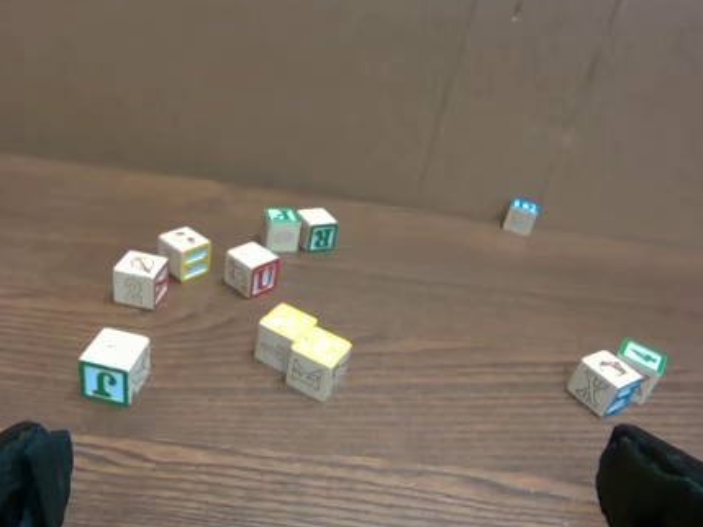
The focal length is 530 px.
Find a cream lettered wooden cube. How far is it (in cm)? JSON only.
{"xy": [184, 246], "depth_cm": 41.8}
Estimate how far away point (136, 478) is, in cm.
26.8
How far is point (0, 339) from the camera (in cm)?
33.8
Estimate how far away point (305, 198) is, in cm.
61.3
